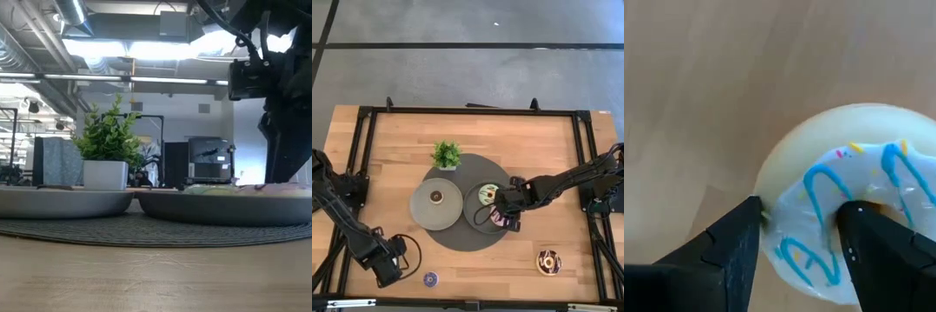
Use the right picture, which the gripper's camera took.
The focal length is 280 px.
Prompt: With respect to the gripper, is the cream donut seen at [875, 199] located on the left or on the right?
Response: Right

